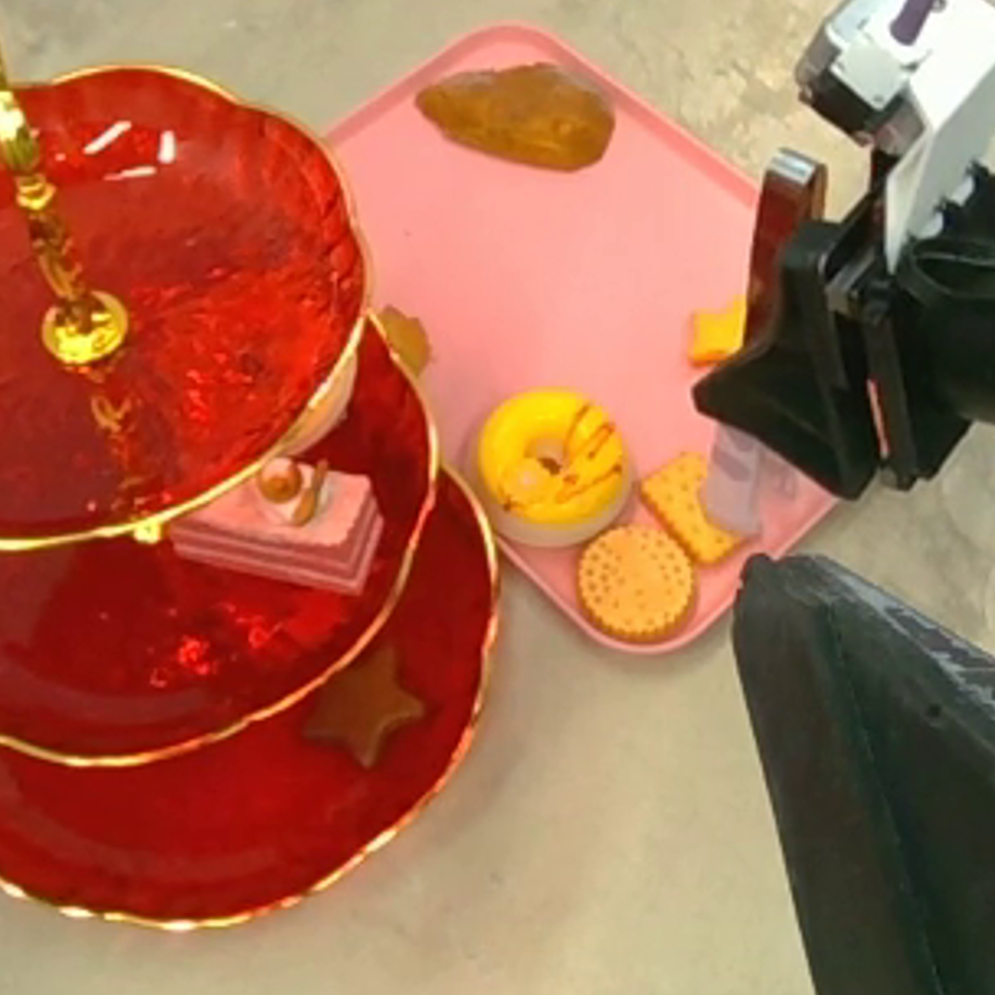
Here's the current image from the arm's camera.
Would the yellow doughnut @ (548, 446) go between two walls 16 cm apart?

yes

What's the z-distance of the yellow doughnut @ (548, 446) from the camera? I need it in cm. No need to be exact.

59 cm

